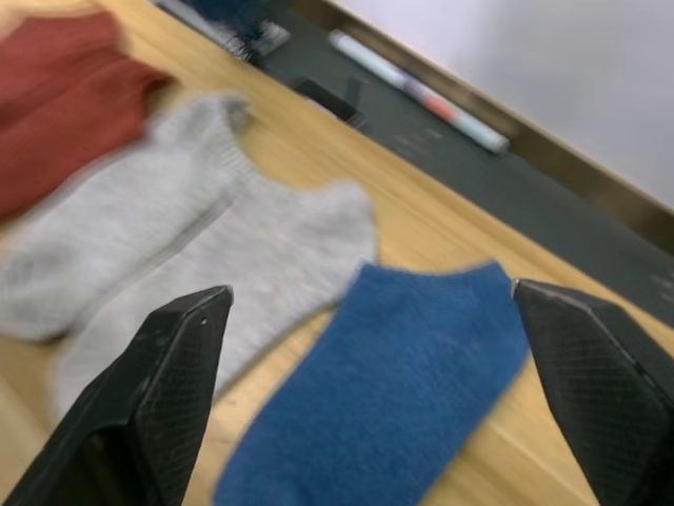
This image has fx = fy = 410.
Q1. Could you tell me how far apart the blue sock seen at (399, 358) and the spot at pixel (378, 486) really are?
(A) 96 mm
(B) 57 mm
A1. B

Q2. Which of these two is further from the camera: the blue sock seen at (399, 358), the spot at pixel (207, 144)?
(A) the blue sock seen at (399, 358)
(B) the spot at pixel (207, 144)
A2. B

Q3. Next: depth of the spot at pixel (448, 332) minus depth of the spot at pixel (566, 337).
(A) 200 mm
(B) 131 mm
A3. B

